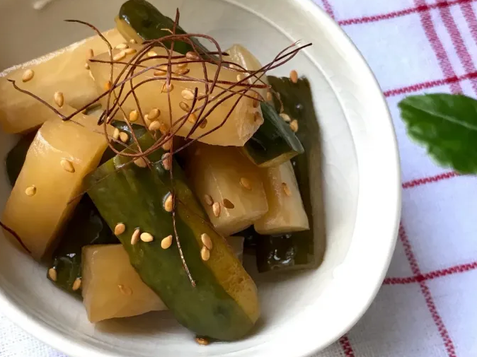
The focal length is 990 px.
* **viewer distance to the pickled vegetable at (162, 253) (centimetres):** 25.9
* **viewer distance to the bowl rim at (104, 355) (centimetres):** 24.6
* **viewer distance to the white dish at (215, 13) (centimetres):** 28.9
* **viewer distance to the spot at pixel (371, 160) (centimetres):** 26.8
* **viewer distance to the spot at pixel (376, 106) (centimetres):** 26.2
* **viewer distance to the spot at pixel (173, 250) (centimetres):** 26.0
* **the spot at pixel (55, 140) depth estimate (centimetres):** 26.1
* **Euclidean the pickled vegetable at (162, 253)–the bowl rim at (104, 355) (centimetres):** 3.1
